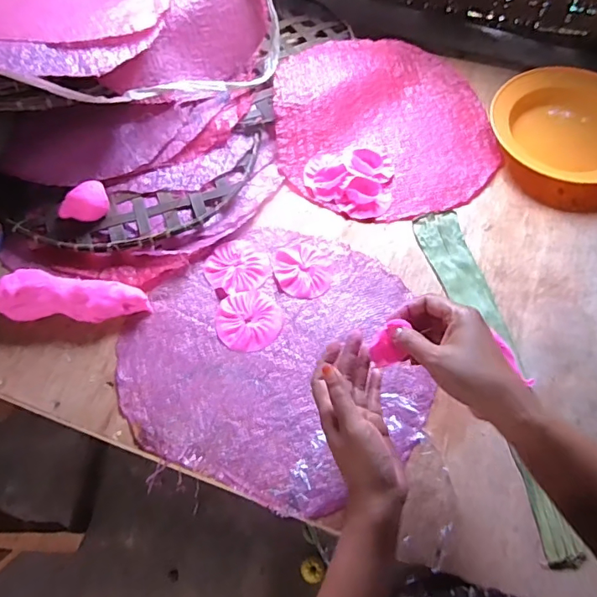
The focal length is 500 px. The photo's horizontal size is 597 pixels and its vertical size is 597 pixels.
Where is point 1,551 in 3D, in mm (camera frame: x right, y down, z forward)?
(-605, 515, 1014)

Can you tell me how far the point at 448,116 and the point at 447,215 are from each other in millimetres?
195

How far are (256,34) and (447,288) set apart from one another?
19.26 inches

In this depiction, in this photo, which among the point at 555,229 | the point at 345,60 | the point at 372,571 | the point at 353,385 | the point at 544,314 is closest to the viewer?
the point at 372,571

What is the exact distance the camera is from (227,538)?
1.322m

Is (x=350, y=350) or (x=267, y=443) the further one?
(x=267, y=443)

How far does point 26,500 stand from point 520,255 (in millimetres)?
1398

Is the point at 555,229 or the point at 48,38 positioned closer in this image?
the point at 48,38

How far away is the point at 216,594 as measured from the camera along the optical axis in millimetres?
1276

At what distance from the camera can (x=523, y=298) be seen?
0.618 metres

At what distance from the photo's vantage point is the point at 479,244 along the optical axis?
65.8 cm

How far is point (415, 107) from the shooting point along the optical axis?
77.4cm

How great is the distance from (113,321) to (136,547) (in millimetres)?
957

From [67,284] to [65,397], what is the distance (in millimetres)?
127

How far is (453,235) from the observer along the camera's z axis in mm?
656

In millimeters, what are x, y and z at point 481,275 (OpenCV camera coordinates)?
(231, -29, 628)

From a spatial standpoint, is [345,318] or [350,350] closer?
[350,350]

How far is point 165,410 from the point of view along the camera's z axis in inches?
21.55

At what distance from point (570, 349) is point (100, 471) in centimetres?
132.9

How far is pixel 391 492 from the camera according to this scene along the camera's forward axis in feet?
1.326

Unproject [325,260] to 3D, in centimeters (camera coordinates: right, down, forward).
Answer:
(3.5, -4.9, 64.1)

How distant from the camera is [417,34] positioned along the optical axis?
3.193 ft

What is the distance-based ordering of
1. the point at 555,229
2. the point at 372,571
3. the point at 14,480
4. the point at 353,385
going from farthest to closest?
the point at 14,480, the point at 555,229, the point at 353,385, the point at 372,571
